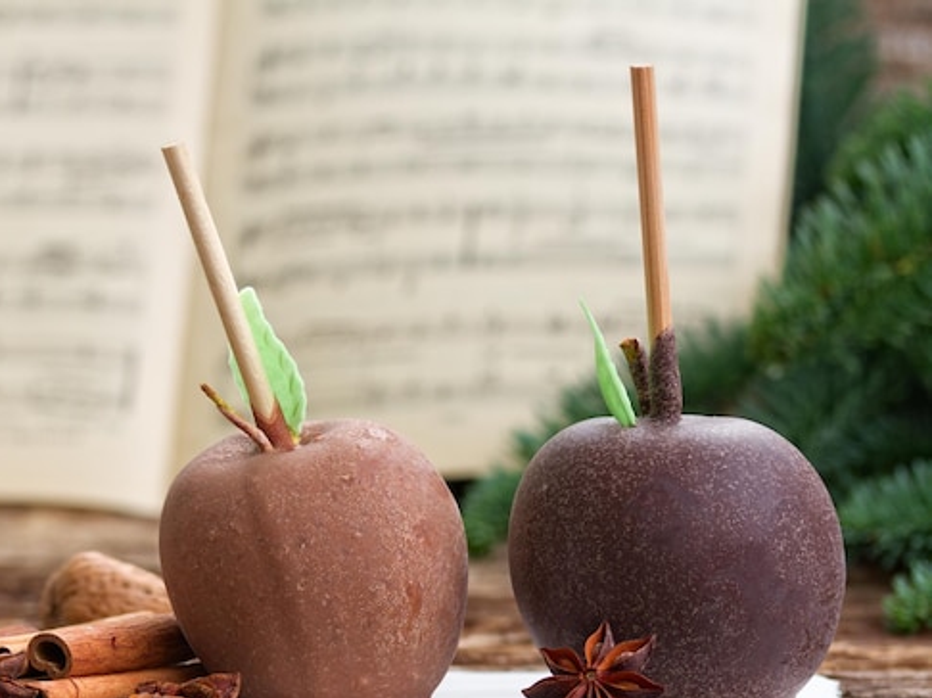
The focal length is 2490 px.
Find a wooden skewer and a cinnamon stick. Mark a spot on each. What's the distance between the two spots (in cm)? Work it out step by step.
Wooden skewer: at (227, 294), depth ≈ 55.1 cm
Cinnamon stick: at (94, 691), depth ≈ 55.2 cm
Offset in the image plane ≈ 9.3 cm
Depth offset = 55.2 - 55.1 = 0.1 cm
Total distance = √(offset in the image plane² + depth offset²) = √(9.3² + 0.1²) = 9.3 cm
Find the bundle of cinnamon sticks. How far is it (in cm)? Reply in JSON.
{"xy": [54, 664], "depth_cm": 55.9}
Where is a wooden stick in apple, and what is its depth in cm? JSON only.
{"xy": [652, 255], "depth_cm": 57.0}
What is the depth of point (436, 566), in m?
0.547
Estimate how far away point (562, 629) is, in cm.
55.8
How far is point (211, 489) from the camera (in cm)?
54.3
